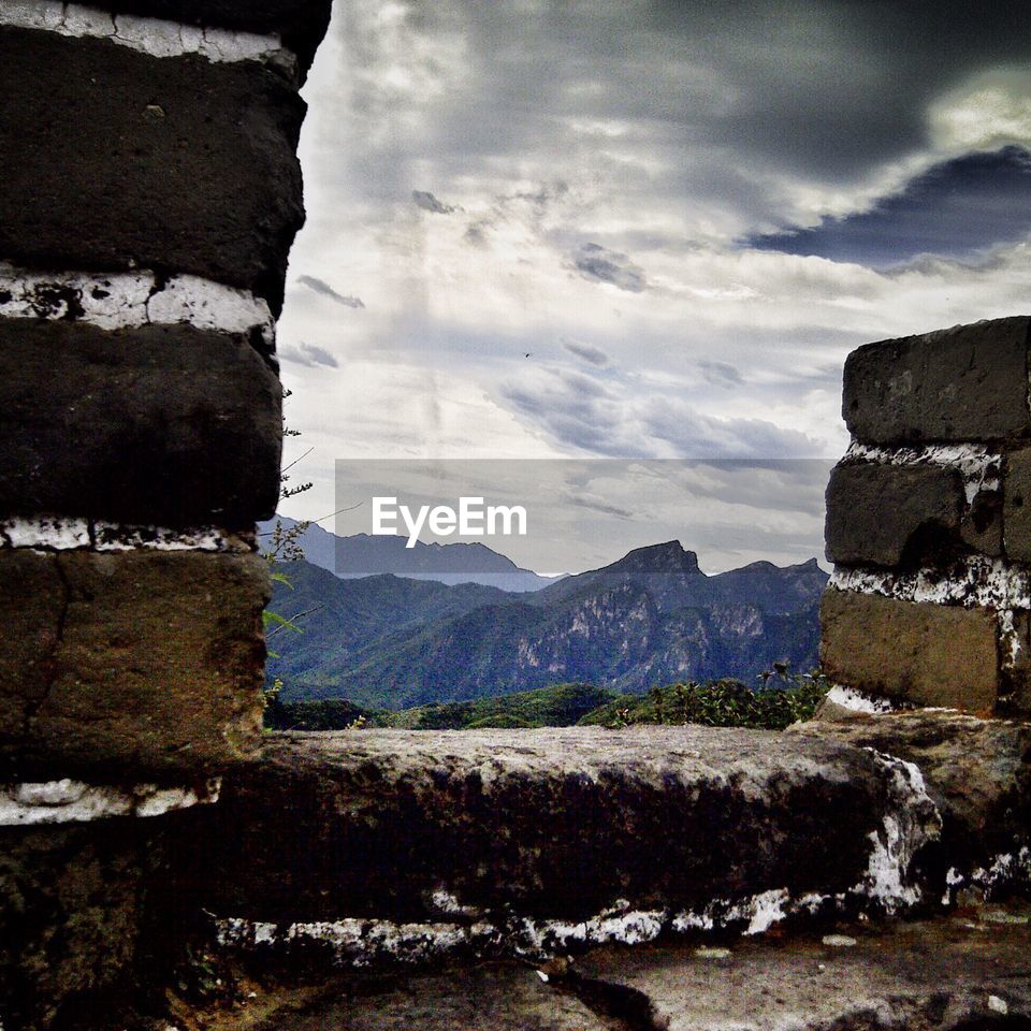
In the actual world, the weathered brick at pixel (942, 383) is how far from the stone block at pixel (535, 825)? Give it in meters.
0.570 metres.
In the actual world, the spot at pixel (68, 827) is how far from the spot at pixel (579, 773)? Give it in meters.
0.331 metres.
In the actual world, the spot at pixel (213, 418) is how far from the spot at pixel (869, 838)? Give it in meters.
0.559 metres.
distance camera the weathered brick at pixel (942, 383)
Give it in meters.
1.031 metres.
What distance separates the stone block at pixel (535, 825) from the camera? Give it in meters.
0.763 metres.
